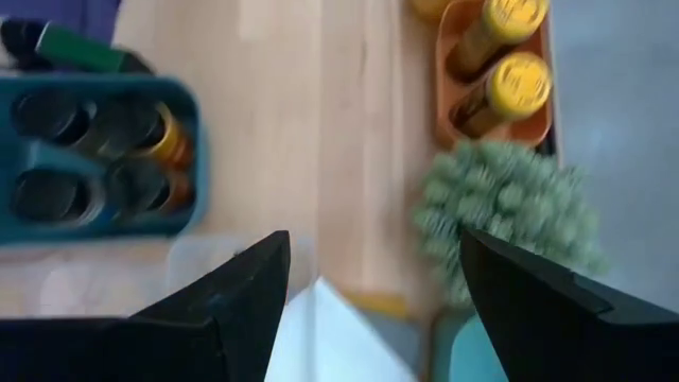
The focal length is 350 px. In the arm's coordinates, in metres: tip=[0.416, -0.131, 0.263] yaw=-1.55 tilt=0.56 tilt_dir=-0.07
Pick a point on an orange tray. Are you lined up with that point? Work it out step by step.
Orange tray: at (442, 73)
Where the gripper would land: (334, 259)
Error right in the picture ≈ 0.111 m
Error up in the picture ≈ 0.192 m
Picture right, in the arm's axes = (cos(yaw), sin(yaw)) = (cos(-1.55), sin(-1.55)) = (0.021, -1.000)
Picture up, in the arm's axes = (-sin(yaw), cos(yaw)) = (1.000, 0.021)
Move = error right · picture right + error up · picture up = 0.111 · (0.021, -1.000) + 0.192 · (1.000, 0.021) = (0.194, -0.107) m
Goal = tip + move = (0.416, -0.131) + (0.194, -0.107) = (0.610, -0.238) m
Distance to move = √(0.194² + (-0.107)²) = 0.222 m
Lined up (within 0.02 m)? 0.222 ≥ 0.02, so no
